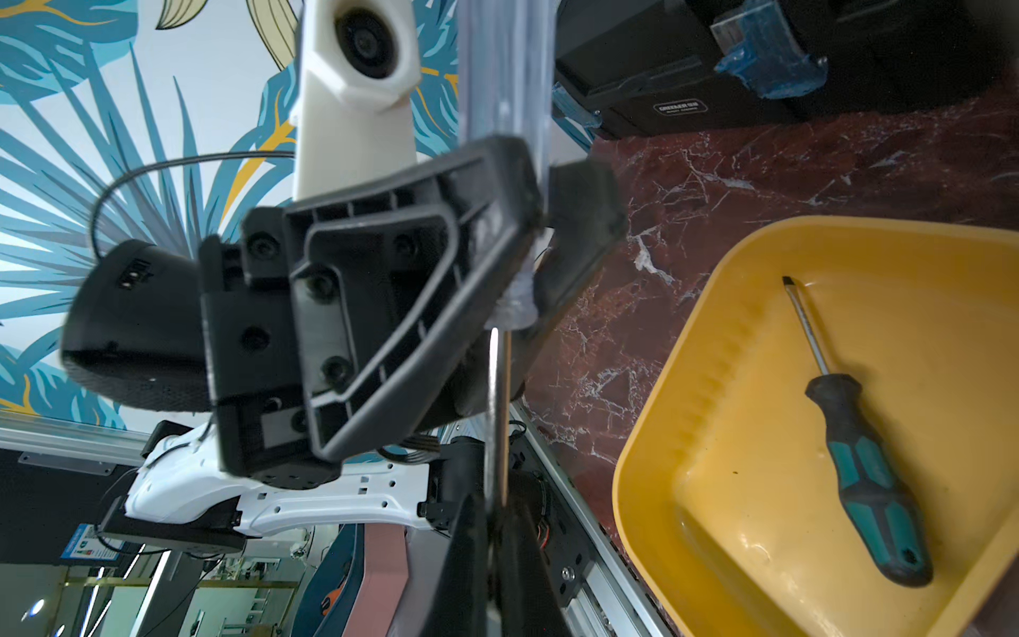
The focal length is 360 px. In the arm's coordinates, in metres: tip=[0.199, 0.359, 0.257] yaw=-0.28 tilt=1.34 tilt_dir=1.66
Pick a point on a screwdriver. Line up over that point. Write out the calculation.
Screwdriver: pixel (875, 498)
Where the gripper would land: (870, 573)
Offset right in the picture ≈ 0.026 m
Offset up in the picture ≈ 0.027 m
Picture right, in the arm's axes = (cos(yaw), sin(yaw)) = (cos(-0.28), sin(-0.28)) = (0.961, -0.276)
Picture up, in the arm's axes = (-sin(yaw), cos(yaw)) = (0.276, 0.961)
Move = offset right * picture right + offset up * picture up = 0.026 * (0.961, -0.276) + 0.027 * (0.276, 0.961) = (0.032, 0.019) m
Goal = tip + move = (0.199, 0.359) + (0.032, 0.019) = (0.231, 0.378) m
Length of the move = sqrt(0.032^2 + 0.019^2) = 0.037 m
Lined up before the move (within 0.02 m)? 0.037 >= 0.02, so no
